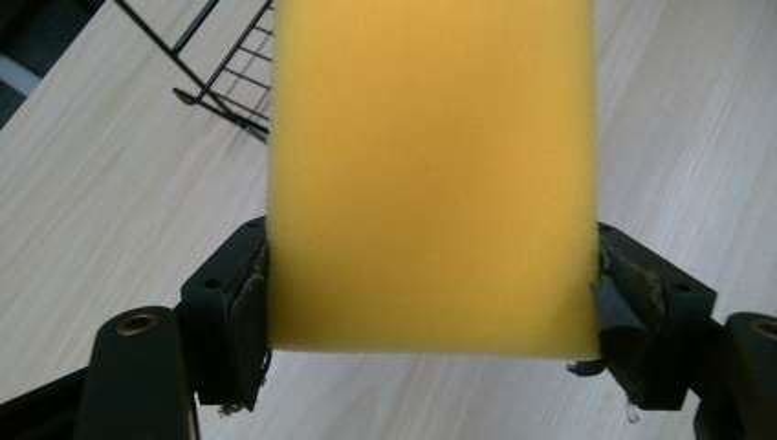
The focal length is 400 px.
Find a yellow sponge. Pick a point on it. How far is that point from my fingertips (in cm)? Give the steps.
Where the fingertips would meet: at (422, 246), depth ≈ 11.4 cm
Yellow sponge: at (433, 206), depth ≈ 8.1 cm
Ahead = object depth - fingertip depth = 8.1 - 11.4 = -3.3 cm
Right of the fingertips ≈ -0.1 cm
Down from the fingertips ≈ -1.0 cm
Distance = √(ahead² + right² + down²) = √((-3.3)² + (-0.1)² + (-1.0)²) = 3.4 cm
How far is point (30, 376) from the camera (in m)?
0.255
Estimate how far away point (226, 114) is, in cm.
28.8
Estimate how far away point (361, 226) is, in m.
0.081
